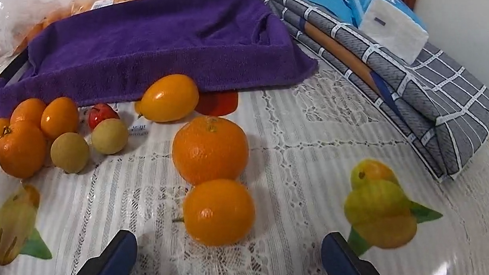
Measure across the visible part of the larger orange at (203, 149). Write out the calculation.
Real size: about 4.0 cm
Endpoints: (172, 154), (247, 143)
Apparent size = sqrt((247 - 172)^2 + (154 - 143)^2) = 76 px
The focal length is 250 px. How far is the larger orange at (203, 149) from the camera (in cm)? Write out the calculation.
Depth = focal length * real size / apparent size = 250 * 4.0 / 76 = 13.2 cm
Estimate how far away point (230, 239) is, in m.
0.11
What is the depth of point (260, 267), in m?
0.11
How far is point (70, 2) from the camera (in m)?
0.35
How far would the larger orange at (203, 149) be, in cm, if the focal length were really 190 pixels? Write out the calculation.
Depth = focal length * real size / apparent size = 190 * 4.0 / 76 = 10.0 cm
